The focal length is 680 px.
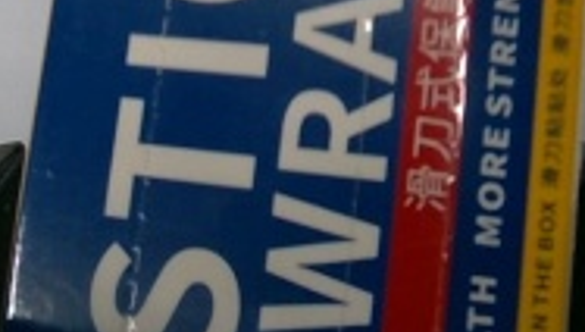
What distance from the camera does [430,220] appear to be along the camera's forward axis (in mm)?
63

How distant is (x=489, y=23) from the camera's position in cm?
6.5

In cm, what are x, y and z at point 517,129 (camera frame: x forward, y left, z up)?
(6.4, -2.0, 0.3)

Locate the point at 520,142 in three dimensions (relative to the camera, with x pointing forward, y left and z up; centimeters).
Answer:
(6.4, -2.1, 0.2)

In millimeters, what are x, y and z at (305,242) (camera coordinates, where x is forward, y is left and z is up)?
(64, -1, -7)

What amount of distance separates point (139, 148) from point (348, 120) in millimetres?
20

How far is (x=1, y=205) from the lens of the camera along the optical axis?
7.6 cm

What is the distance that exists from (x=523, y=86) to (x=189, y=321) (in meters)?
0.04

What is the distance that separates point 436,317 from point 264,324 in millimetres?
15

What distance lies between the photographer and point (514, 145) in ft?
0.21

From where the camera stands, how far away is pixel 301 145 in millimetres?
64

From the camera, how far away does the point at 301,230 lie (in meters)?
0.06

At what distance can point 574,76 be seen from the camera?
0.213 ft

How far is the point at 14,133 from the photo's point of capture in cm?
12.1

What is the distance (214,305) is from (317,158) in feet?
0.06

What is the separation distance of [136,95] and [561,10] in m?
0.04

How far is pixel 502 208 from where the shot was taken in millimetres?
63
